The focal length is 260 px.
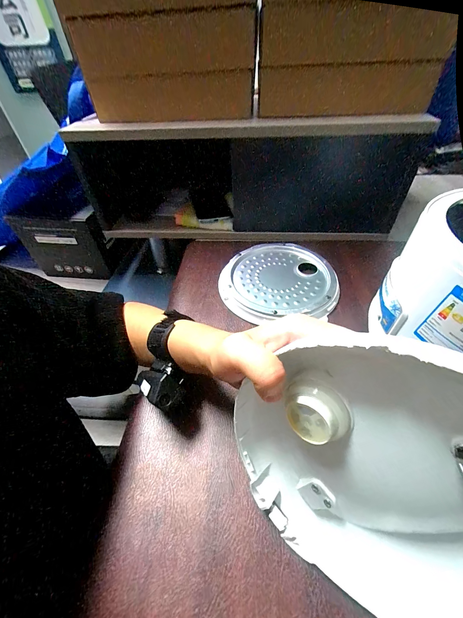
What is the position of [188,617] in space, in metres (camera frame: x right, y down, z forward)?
(-0.033, 0.237, 0.197)

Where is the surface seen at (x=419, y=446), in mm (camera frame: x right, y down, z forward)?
(106, 77, 145)

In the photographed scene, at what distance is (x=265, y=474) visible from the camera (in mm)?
236

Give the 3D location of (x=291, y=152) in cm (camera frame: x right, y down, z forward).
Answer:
(10.4, -27.3, 44.7)

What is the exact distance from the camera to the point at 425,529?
0.174 metres

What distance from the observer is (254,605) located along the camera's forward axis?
7.87 inches

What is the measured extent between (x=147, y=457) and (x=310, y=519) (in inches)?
6.58

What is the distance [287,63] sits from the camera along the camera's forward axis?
1.339 ft

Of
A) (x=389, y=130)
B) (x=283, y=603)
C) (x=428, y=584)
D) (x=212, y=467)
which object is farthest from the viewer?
(x=389, y=130)

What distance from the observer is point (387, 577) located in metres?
0.185

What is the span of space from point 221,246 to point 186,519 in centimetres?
45.6

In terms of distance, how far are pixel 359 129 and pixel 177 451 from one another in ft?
1.793

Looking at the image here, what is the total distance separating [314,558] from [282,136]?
1.754 feet

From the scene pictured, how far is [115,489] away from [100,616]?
0.083 m

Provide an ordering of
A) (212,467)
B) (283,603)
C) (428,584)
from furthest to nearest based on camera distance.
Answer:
(212,467)
(283,603)
(428,584)

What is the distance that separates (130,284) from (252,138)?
45.5 centimetres

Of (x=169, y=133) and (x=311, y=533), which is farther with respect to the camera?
(x=169, y=133)

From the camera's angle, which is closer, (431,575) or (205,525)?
(431,575)

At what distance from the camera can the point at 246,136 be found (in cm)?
42.9

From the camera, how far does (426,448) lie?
0.465 feet

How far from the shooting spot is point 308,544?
0.215m

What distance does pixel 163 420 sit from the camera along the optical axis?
0.297 m

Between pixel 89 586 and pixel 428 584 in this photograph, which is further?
pixel 89 586
